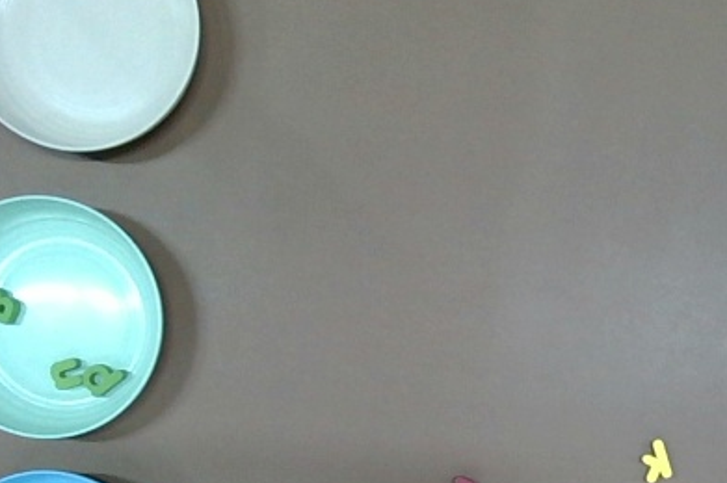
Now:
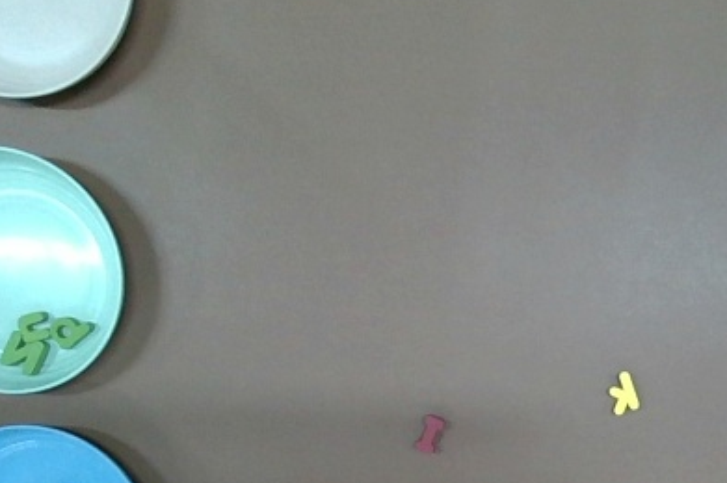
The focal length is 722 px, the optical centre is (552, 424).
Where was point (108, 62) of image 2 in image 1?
[166, 121]
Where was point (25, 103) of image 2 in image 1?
[81, 156]
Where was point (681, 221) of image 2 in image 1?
[718, 293]
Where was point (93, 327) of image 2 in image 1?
[127, 375]
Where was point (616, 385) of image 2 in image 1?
[649, 453]
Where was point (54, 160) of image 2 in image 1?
[104, 211]
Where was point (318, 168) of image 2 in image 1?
[363, 228]
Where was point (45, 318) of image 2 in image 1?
[78, 365]
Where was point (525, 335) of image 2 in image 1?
[559, 399]
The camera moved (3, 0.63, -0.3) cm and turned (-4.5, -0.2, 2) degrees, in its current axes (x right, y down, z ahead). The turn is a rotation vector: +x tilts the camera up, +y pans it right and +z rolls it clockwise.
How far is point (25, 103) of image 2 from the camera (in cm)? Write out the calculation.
In image 1: (81, 156)
Lens distortion: too large to triangulate
Depth ≈ 58.8 cm
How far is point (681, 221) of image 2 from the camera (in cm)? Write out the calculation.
In image 1: (718, 293)
Lens distortion: small
Without the rotation = (718, 293) rotated by (4.5, 0.2, -2) degrees = (718, 227)
Shift in x = 718 − 681 = 37 px
Pixels from centre = 718 − 552 = 166 px
Depth = (focal length × move right − pixels from centre × move ahead) ÷ shift = (722 × 3 − 166 × (-0.3)) ÷ 37 = (2166 − (-49.8)) ÷ 37 = 2215.8 ÷ 37 = 59.9 cm
